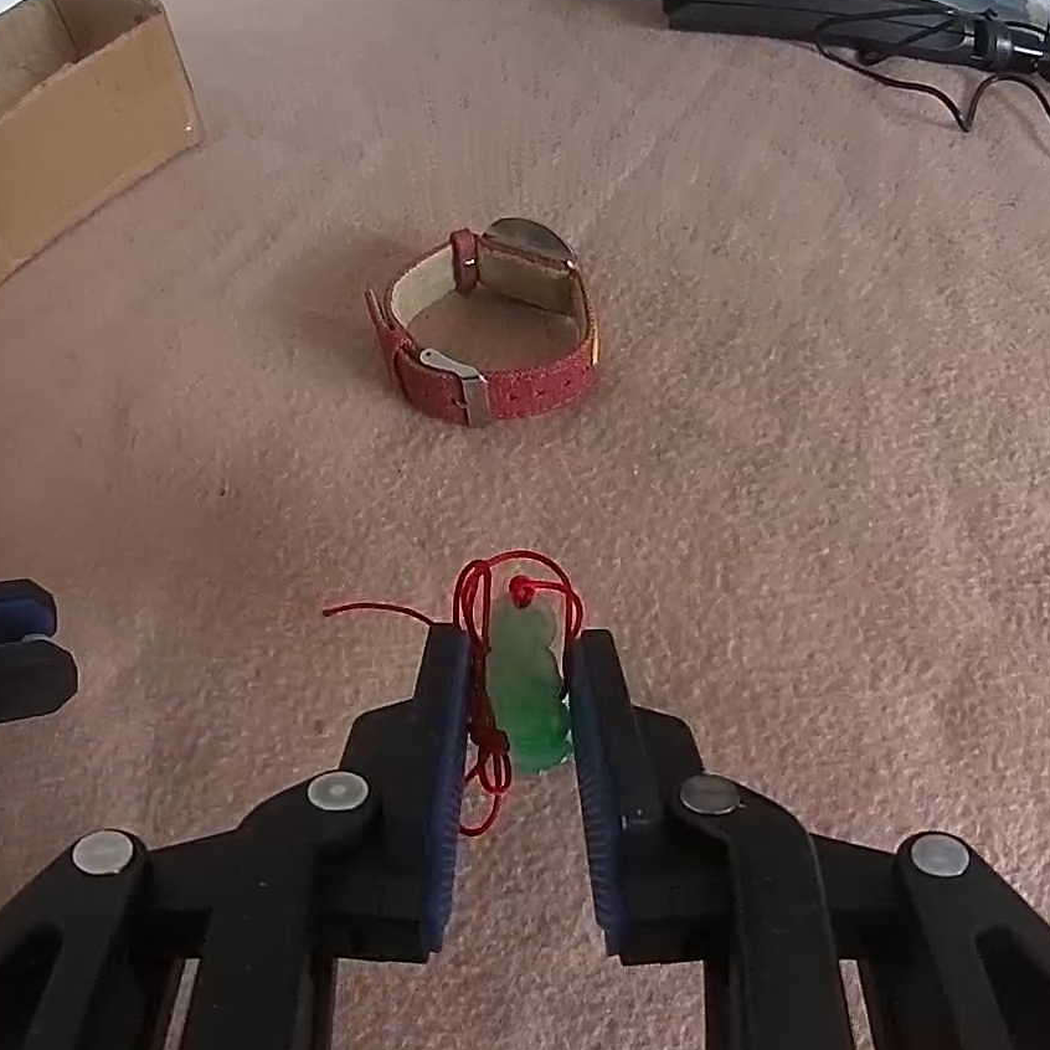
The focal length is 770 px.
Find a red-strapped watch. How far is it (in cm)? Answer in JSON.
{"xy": [518, 258], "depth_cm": 20.4}
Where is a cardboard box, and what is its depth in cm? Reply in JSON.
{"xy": [50, 108], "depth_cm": 22.2}
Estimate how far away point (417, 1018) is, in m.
0.11
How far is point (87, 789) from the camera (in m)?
0.14
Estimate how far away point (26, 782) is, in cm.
14.2
